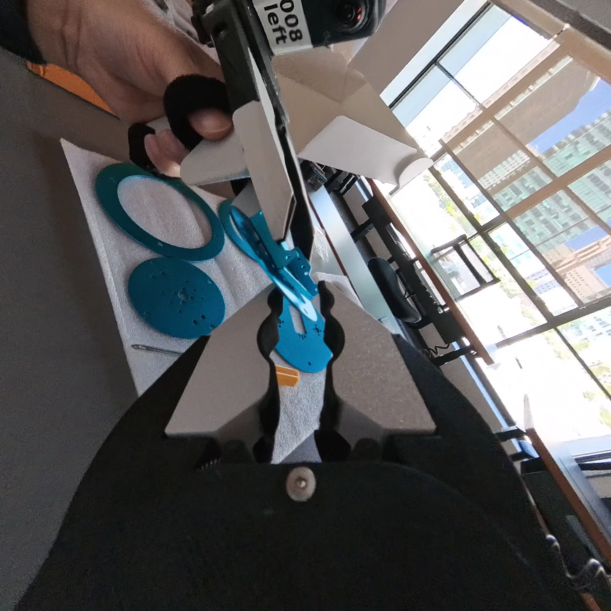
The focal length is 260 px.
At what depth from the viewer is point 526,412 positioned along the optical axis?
45.60 inches

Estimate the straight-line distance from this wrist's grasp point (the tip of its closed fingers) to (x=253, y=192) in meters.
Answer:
0.09

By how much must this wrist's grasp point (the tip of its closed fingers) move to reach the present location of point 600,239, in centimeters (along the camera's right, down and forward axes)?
(281.9, -62.0, 229.4)

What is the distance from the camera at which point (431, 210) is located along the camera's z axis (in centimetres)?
344.5

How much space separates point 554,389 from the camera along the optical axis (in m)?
2.59

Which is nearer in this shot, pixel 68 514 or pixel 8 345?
pixel 68 514

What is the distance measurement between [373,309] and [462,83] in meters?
4.37

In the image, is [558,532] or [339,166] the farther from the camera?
[558,532]

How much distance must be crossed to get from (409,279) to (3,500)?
145.0 cm

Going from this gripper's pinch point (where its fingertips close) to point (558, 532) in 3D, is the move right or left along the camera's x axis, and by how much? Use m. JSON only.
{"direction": "right", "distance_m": 0.902}

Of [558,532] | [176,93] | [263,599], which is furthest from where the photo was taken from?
[558,532]

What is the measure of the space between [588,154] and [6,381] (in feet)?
13.42

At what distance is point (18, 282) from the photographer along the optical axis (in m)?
0.15

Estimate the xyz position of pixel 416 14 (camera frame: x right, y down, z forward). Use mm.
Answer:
(1462, -3824, 3369)

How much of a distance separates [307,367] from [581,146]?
12.894 feet

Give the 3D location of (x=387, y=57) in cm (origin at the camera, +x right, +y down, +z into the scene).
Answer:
(114.4, -347.7, 359.3)

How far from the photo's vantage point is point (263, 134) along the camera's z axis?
121mm

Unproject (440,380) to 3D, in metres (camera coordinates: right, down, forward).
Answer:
(0.041, 0.023, 0.077)

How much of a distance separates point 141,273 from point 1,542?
157 mm

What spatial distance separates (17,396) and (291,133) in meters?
0.51

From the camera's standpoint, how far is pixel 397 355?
3.35 inches

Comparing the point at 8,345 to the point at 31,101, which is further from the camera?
the point at 31,101

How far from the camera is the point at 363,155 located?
46.4 centimetres

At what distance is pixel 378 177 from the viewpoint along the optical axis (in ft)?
1.75

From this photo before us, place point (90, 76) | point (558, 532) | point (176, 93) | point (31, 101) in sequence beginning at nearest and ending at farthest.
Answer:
point (176, 93)
point (90, 76)
point (31, 101)
point (558, 532)

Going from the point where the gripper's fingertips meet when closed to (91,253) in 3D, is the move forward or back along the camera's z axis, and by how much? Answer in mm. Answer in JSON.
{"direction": "forward", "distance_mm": 35}

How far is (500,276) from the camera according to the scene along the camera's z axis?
294.8 cm
